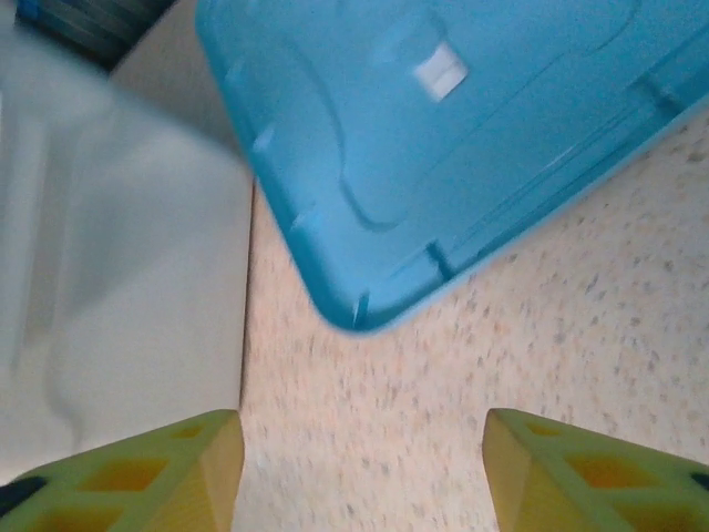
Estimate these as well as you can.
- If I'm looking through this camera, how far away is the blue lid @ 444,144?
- Depth: 213 millimetres.
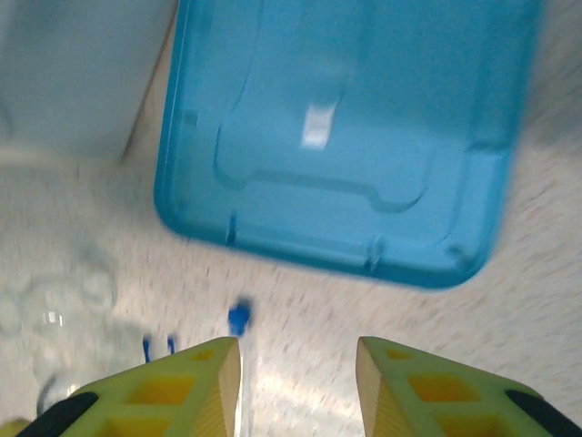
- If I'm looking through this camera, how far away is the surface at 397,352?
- Depth: 79 millimetres.
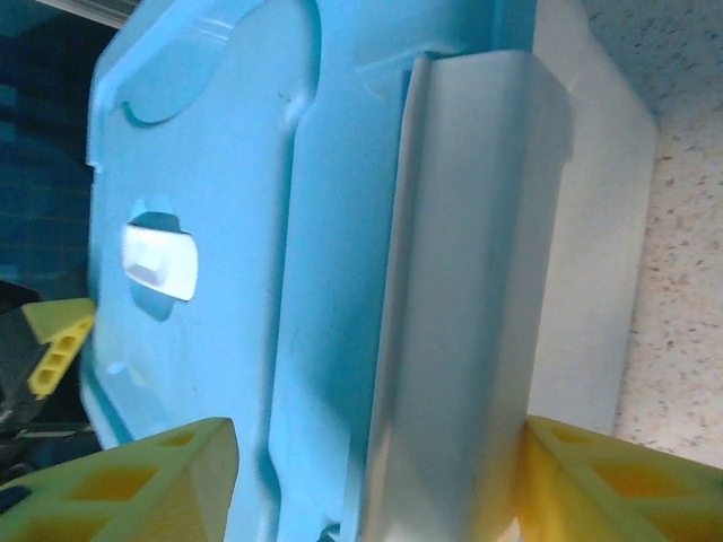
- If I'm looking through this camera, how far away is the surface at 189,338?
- Depth: 159 millimetres.
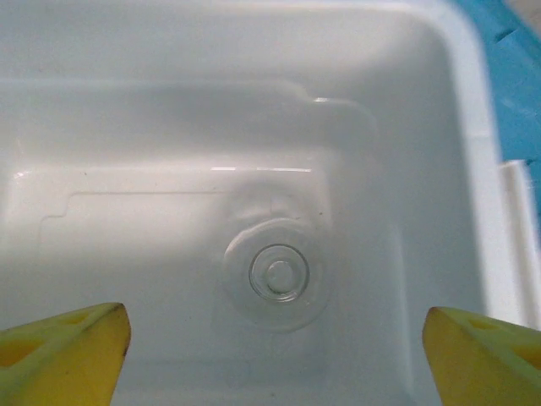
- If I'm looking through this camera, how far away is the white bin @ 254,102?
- Depth: 189 millimetres.
